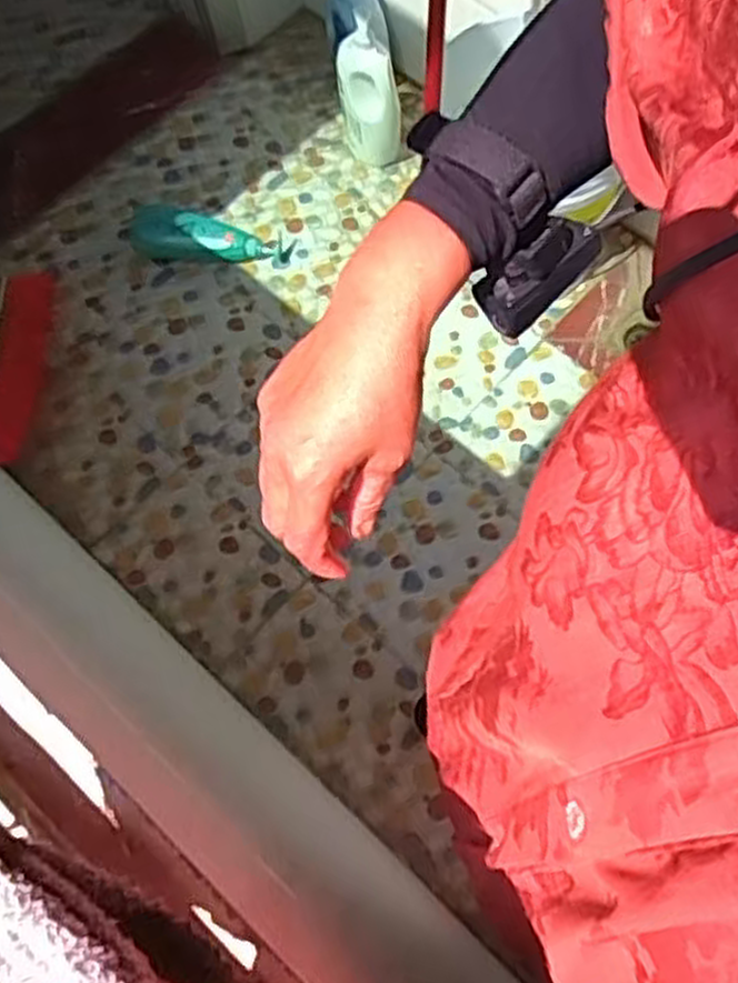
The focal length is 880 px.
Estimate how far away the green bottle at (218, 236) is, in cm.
163.5
